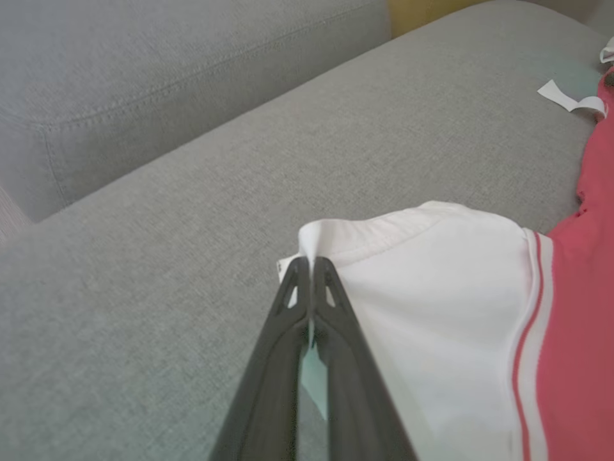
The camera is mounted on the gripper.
**What's the distance from my viewpoint to point x=583, y=351?**
13.4 cm

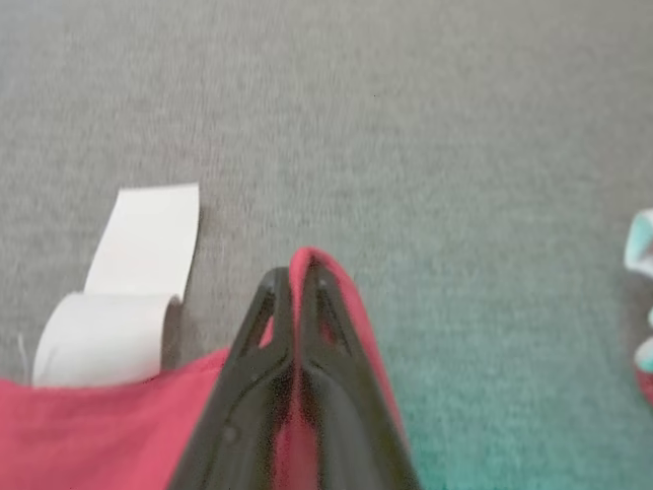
**What's the distance from my viewpoint to point x=197, y=246?**
12.9 cm

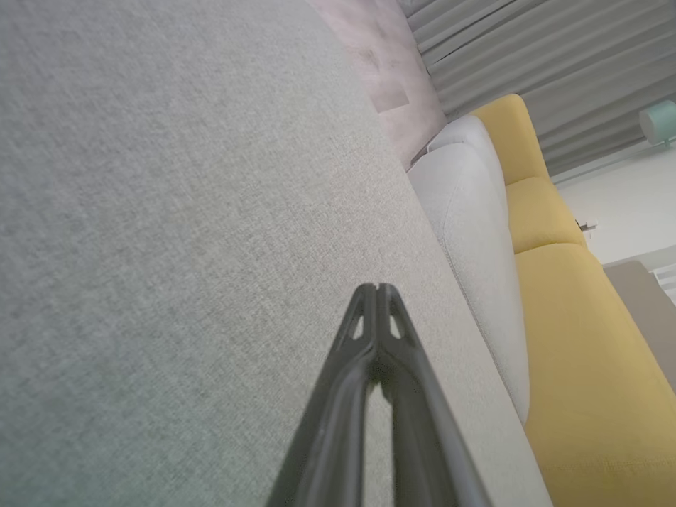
**What's the distance from my viewpoint to point x=645, y=367?**
79.3 cm

